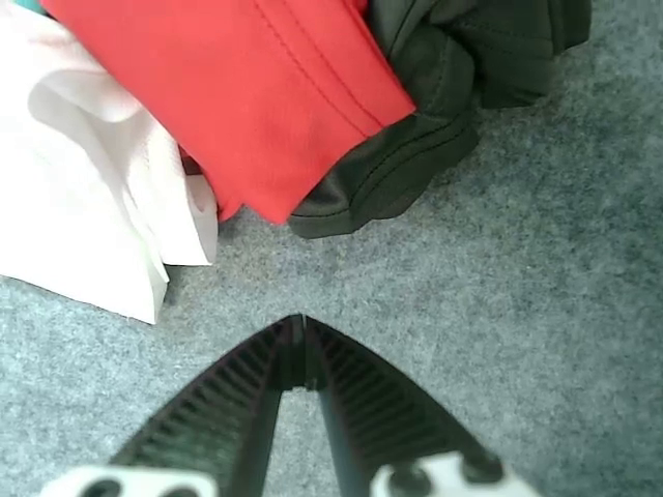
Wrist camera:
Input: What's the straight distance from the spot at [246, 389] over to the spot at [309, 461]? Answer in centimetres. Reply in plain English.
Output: The direct distance between the spot at [246, 389] and the spot at [309, 461] works out to 12.1 centimetres.
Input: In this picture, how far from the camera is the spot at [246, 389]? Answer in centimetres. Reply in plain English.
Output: Measured from the camera, the spot at [246, 389] is 10.0 centimetres away.
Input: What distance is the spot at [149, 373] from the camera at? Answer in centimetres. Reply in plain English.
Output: The spot at [149, 373] appears at a camera distance of 20.0 centimetres.
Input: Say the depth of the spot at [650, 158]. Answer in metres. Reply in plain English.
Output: The spot at [650, 158] has a depth from the camera of 0.170 metres.
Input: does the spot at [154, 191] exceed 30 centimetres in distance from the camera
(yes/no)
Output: No
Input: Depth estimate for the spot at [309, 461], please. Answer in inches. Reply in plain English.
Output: Along the camera's viewing axis, the spot at [309, 461] is 8.0 inches out.
